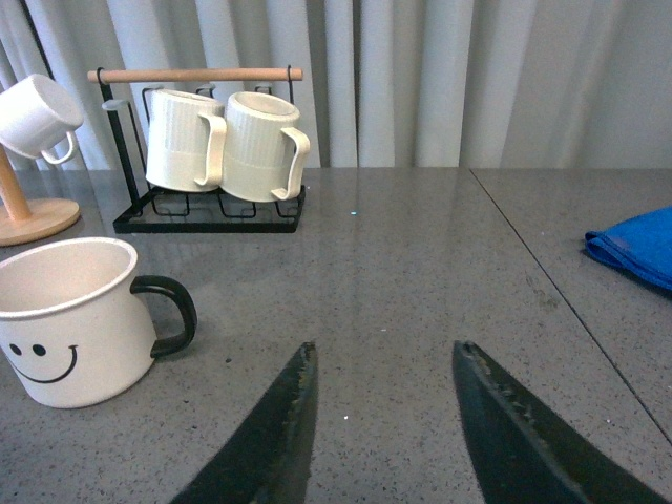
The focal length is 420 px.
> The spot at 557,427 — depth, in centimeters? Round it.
7 centimeters
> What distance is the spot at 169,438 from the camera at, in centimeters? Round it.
26 centimeters
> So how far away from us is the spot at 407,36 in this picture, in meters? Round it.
0.63 meters
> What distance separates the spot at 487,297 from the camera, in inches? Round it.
15 inches
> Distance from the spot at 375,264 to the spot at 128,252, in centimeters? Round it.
24 centimeters
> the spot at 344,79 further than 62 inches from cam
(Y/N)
N
